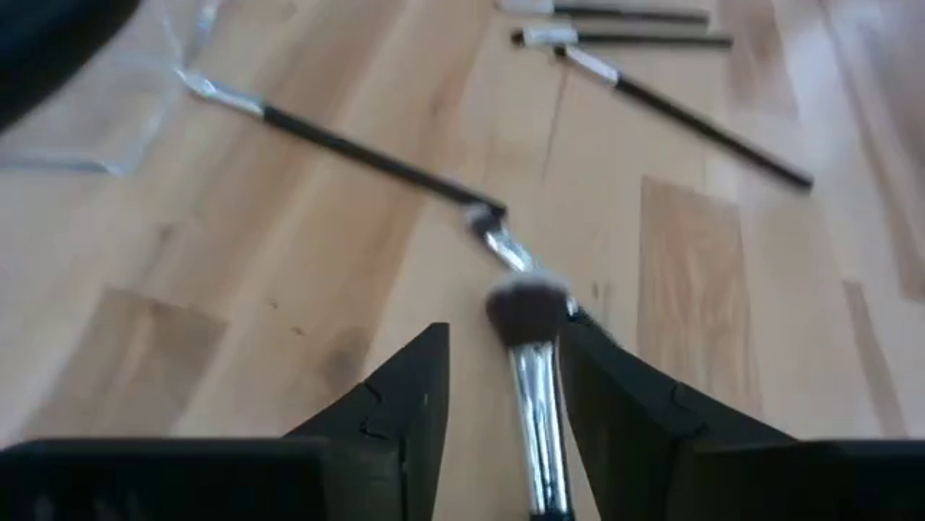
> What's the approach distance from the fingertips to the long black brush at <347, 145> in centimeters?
10 centimetres.
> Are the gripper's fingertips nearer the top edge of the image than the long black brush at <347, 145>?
No.
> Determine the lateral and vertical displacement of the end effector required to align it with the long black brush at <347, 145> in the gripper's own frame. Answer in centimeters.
Move the gripper 6 centimetres left and 4 centimetres up.
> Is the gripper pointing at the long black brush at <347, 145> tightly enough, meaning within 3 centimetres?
No.
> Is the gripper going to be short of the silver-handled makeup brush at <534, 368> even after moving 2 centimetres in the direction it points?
Yes.
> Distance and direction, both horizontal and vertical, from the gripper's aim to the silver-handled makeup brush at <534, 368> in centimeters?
Right: 1 centimetre / down: 3 centimetres.
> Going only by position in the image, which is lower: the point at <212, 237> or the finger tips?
In the image, the finger tips appear lower than the point at <212, 237>.
